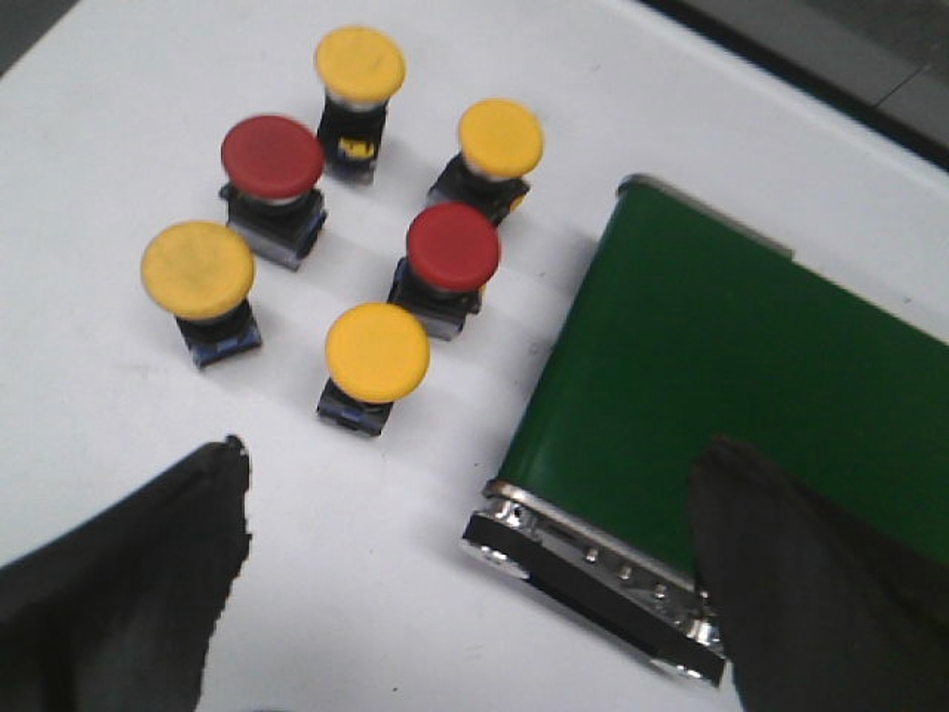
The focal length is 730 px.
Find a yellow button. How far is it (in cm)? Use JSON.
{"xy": [377, 344], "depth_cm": 26.5}
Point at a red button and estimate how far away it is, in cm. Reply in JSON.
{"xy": [272, 156], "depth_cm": 28.1}
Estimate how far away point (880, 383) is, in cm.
31.6
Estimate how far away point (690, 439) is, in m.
0.29
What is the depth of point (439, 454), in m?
0.33
